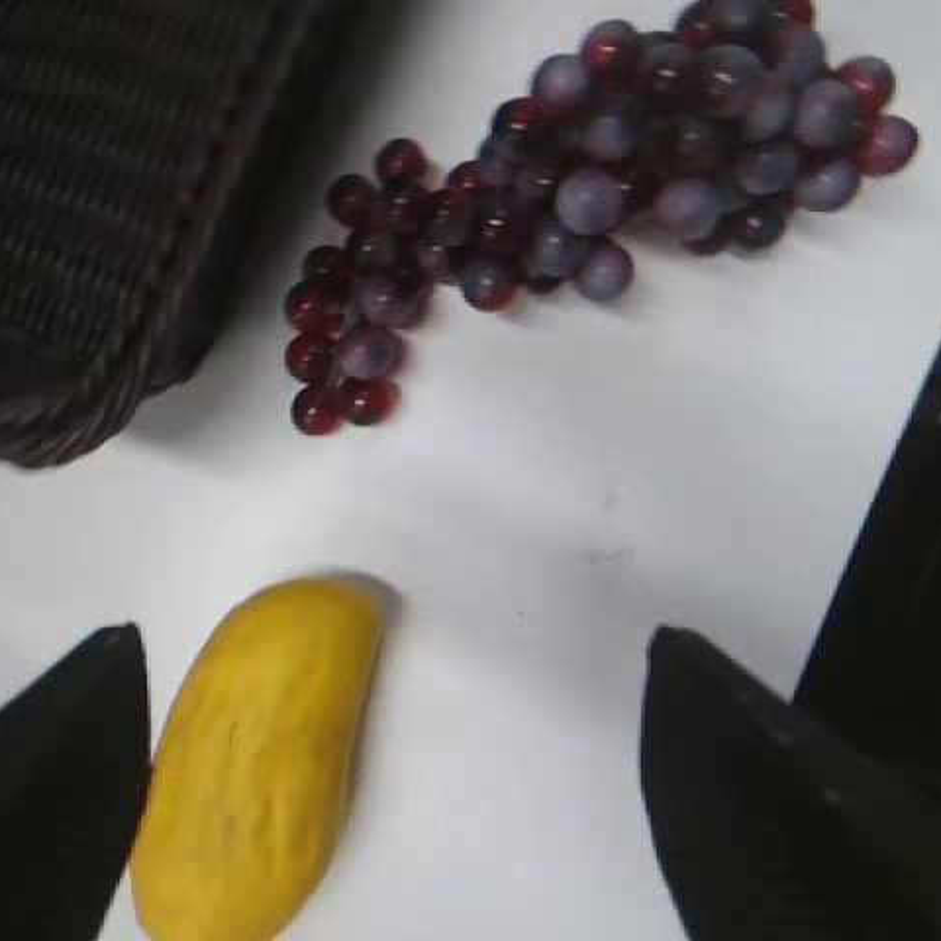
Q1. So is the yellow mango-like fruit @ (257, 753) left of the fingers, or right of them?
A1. left

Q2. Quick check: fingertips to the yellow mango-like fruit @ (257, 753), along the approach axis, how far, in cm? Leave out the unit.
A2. 13.8

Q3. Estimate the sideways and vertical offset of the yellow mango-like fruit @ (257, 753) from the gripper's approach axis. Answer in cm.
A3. left 3.9, down 11.7

